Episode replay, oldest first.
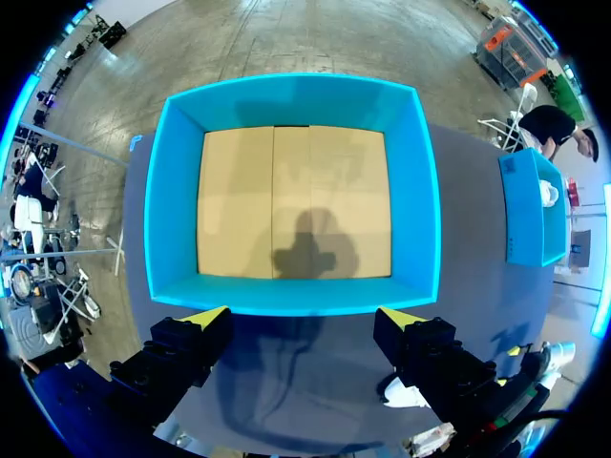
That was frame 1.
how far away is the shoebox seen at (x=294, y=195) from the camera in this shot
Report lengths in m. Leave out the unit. 0.340
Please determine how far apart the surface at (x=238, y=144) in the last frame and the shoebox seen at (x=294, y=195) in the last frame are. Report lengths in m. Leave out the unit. 0.147
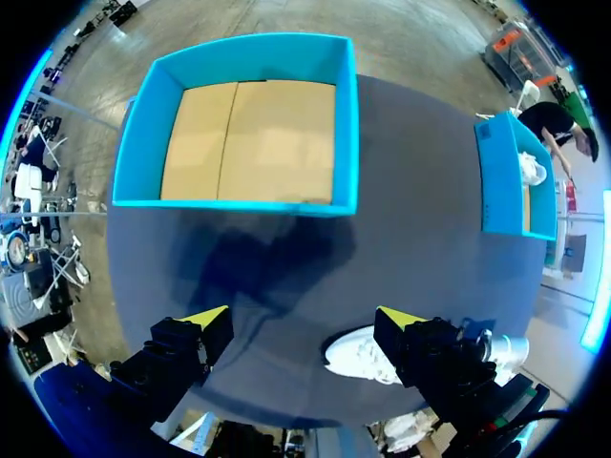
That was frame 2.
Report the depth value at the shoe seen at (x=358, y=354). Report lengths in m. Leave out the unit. 0.316
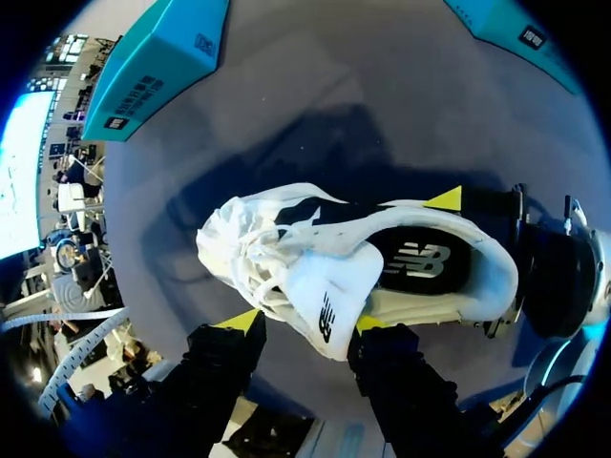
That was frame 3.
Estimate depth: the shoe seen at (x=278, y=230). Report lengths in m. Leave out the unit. 0.139
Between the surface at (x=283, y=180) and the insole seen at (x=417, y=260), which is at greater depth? surface at (x=283, y=180)
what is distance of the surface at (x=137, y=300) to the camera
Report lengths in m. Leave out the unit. 0.407
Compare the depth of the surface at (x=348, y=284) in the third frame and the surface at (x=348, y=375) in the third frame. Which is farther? surface at (x=348, y=375) in the third frame
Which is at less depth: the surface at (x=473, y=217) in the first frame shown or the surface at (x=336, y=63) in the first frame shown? surface at (x=473, y=217) in the first frame shown
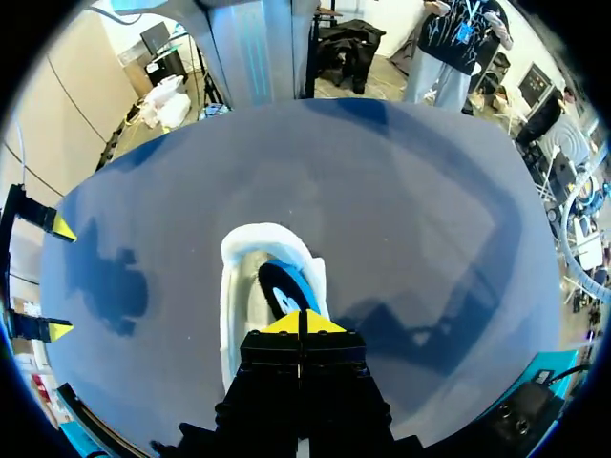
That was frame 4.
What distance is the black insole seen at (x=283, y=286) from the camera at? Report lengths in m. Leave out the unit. 0.118
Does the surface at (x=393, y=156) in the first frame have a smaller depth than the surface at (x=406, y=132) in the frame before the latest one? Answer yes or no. no
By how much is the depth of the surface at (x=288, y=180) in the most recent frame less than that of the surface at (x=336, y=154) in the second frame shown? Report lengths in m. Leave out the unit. 0.074
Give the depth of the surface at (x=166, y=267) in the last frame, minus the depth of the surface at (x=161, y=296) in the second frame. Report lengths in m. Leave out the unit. -0.150
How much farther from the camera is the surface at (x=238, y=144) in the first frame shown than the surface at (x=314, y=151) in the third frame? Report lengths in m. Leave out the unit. 0.136
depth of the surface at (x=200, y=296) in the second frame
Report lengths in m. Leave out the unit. 0.368
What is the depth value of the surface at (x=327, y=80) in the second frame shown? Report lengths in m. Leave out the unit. 0.325
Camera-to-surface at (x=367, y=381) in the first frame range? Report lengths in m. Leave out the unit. 0.346
